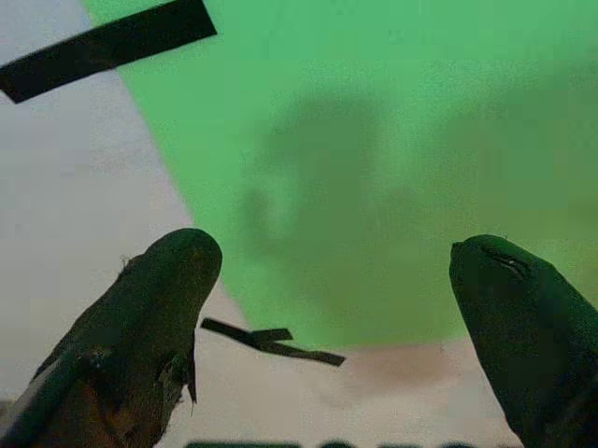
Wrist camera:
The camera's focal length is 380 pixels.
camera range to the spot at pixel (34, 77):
6.8 in.
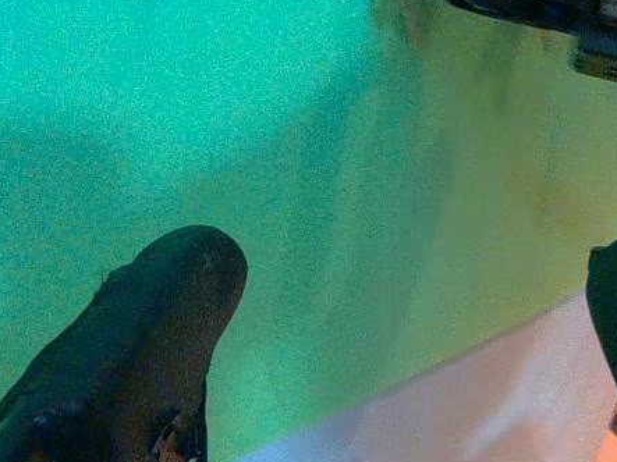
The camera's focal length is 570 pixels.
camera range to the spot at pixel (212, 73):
8.4 in.
